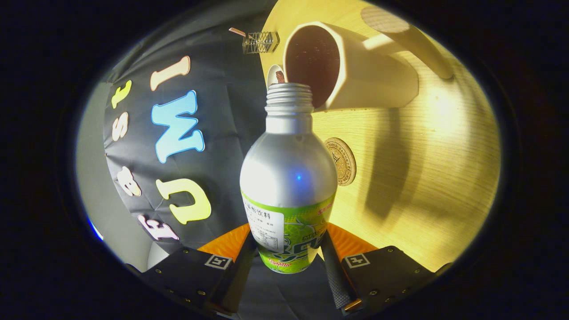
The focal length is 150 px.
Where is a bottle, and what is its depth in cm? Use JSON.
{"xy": [288, 178], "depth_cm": 7.2}
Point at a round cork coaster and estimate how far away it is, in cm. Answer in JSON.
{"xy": [344, 161], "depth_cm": 23.8}
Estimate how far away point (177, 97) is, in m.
0.494
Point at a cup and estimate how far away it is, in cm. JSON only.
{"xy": [342, 66], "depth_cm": 4.1}
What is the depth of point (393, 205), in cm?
16.0
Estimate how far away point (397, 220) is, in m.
0.153
